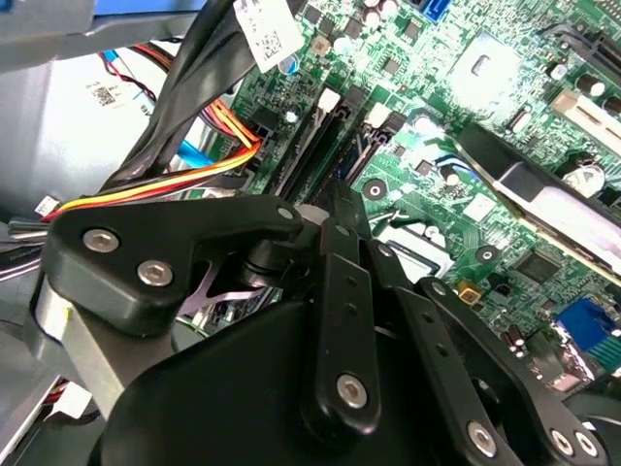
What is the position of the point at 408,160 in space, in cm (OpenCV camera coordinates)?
(4.8, -3.3, 18.6)

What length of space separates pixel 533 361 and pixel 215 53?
0.258 m

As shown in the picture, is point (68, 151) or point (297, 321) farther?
point (68, 151)

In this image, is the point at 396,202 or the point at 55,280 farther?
the point at 396,202

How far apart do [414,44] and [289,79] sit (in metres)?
0.055

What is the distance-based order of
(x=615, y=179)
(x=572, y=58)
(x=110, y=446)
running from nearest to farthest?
1. (x=110, y=446)
2. (x=572, y=58)
3. (x=615, y=179)

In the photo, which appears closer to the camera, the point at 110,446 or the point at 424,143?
the point at 110,446

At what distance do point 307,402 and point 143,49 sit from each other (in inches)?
4.26

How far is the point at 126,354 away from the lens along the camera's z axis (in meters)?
0.069

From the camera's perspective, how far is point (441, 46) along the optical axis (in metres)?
0.160

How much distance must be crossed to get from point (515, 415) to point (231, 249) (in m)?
0.081

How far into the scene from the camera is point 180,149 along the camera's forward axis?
14.9 cm

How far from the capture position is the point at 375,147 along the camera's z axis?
0.173 metres

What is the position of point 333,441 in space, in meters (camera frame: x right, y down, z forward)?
(0.004, 0.034, 0.061)

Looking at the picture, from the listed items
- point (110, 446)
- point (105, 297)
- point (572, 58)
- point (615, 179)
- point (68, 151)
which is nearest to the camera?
point (110, 446)

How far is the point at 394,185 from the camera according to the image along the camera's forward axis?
19.4 centimetres

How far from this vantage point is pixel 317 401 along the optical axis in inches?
2.39

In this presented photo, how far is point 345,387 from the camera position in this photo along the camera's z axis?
6.5cm

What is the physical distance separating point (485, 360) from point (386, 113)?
0.331 ft

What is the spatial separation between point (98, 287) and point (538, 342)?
0.834ft

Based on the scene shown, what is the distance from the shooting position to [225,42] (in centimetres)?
10.3

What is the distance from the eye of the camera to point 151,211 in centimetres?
9.0

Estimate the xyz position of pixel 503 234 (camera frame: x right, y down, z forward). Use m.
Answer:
(0.104, 0.003, 0.205)
